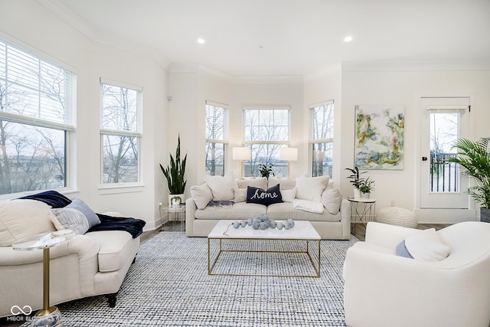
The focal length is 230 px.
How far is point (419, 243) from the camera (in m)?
1.503
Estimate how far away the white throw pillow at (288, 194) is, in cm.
389.8
